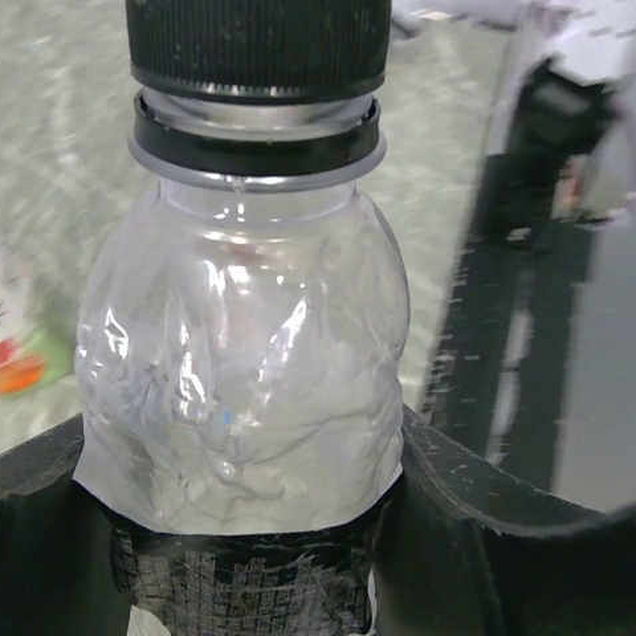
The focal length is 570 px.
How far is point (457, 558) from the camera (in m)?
0.065
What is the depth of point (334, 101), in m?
0.071
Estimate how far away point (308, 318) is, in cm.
8.0
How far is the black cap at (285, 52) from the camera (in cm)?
7.1
